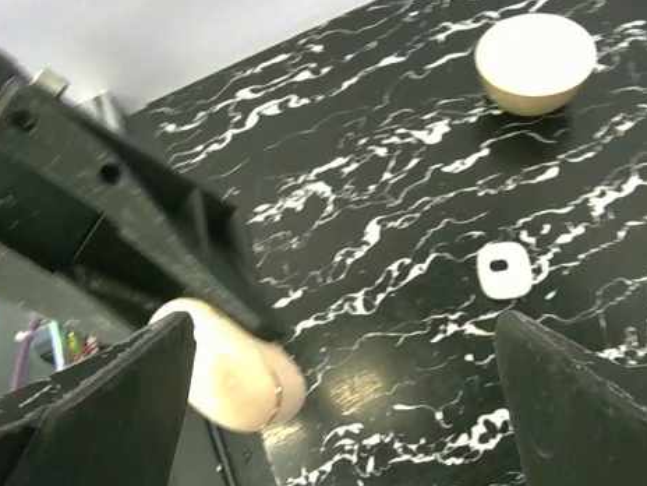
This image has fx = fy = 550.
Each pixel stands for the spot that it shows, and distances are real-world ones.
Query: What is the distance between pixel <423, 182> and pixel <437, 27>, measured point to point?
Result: 23.4 cm.
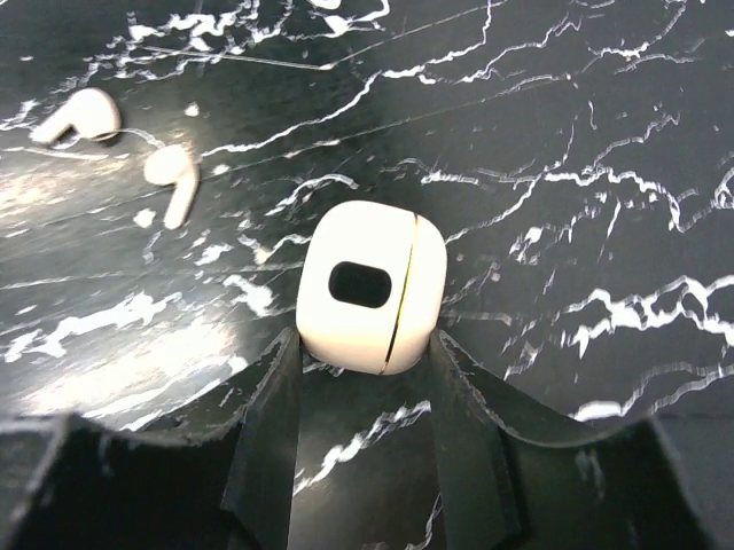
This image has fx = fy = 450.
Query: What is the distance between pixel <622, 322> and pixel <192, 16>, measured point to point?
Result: 24.3 cm.
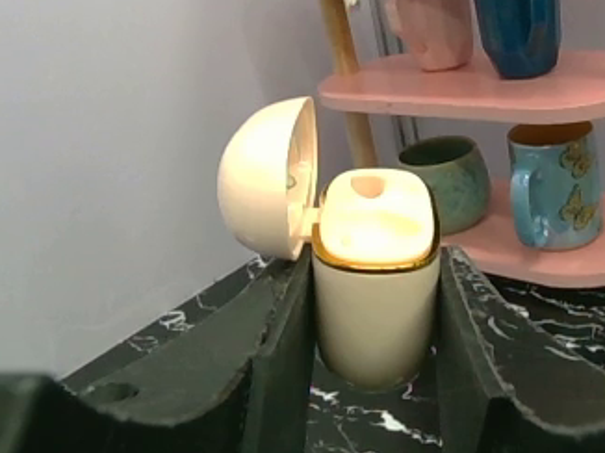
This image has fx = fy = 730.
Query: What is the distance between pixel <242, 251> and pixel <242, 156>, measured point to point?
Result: 79.1 cm.
